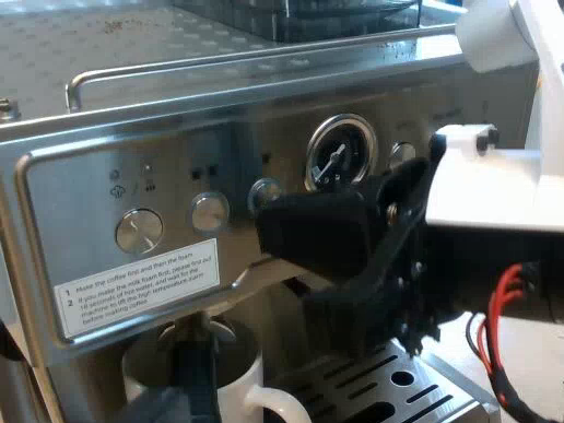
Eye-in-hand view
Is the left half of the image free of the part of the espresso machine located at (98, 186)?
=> No.
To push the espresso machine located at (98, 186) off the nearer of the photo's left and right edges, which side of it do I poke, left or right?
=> Right.
